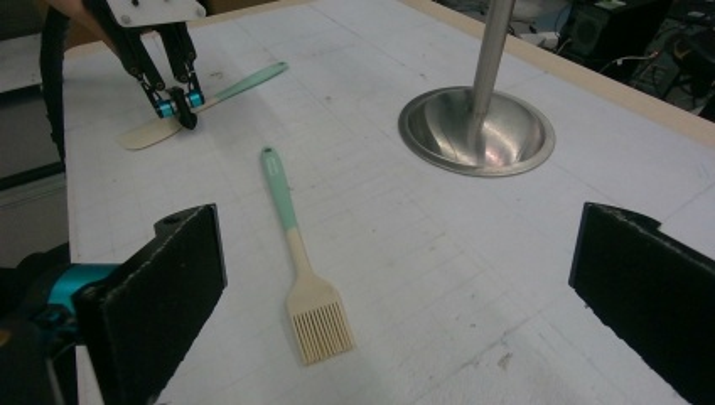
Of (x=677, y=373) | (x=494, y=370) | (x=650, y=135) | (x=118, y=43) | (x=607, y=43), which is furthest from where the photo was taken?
(x=607, y=43)

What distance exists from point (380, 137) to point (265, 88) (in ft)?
0.539

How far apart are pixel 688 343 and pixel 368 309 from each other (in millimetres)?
177

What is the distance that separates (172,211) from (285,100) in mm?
178

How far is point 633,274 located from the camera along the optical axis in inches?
2.90

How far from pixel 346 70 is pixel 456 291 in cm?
31.6

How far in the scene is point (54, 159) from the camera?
1.329 meters

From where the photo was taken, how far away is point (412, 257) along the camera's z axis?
0.254m

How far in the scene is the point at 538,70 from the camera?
43.8 cm

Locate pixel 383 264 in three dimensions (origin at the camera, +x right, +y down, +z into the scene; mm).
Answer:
(18, 43, 251)

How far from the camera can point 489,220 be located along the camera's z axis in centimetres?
27.5

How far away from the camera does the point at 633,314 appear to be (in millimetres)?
74

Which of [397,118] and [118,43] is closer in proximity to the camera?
[118,43]

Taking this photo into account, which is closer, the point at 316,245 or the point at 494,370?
the point at 494,370

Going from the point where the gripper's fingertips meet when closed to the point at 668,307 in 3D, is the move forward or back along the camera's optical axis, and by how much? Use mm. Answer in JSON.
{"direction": "back", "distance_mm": 46}

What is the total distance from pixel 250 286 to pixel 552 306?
0.192 m

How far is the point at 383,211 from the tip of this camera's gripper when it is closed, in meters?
0.173

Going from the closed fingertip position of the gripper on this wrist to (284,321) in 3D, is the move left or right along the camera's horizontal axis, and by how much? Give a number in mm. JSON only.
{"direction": "left", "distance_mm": 54}

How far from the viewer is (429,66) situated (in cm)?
45.0

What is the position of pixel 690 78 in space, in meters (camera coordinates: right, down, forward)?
(0.833, -0.308, 0.912)

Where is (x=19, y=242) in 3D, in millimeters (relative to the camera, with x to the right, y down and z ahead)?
(-992, 119, 1068)

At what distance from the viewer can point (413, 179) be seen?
31.0 cm

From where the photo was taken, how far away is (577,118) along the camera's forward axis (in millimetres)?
363

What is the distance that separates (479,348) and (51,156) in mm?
1667

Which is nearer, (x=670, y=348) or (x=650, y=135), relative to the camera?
(x=670, y=348)

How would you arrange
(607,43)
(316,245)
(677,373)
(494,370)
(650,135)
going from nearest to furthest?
(677,373) < (494,370) < (316,245) < (650,135) < (607,43)

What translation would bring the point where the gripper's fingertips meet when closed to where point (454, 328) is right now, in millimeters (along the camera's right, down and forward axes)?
(49, 69, 105)
